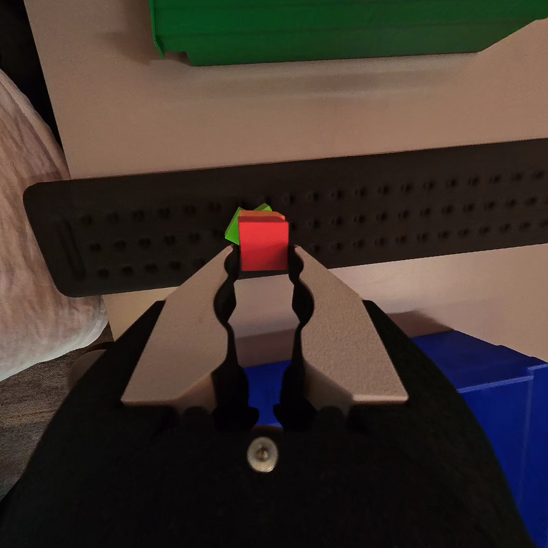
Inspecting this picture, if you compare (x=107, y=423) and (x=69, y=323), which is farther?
(x=69, y=323)

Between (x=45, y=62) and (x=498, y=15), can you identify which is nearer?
(x=498, y=15)

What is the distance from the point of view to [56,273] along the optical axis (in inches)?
8.75

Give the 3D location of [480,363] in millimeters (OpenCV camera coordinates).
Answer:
(178, 77, 229)

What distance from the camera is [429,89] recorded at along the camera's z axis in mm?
248

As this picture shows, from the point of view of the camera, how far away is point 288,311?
10.90 inches

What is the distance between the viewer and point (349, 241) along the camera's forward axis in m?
0.247

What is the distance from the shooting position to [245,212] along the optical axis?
0.559 feet

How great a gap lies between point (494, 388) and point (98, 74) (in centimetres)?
47.0

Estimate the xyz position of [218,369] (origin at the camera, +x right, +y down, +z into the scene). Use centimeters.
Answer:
(-1.5, 2.6, 6.9)

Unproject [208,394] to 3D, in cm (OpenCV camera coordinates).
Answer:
(-1.7, 3.2, 6.8)

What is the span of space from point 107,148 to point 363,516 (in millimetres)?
287

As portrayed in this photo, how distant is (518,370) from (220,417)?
0.239 m

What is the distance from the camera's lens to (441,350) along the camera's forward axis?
258 millimetres

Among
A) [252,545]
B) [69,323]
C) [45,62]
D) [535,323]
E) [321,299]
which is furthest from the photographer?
[535,323]

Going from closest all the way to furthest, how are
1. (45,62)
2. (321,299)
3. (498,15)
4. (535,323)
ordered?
(321,299) < (498,15) < (45,62) < (535,323)

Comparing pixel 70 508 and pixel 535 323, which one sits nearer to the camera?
pixel 70 508

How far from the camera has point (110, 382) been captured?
0.215 feet

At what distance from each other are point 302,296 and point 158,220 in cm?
17.0

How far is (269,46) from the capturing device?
19.8cm

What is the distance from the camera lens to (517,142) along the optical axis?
0.794ft

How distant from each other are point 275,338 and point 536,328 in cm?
31.4

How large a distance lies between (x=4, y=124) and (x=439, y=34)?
36.2cm
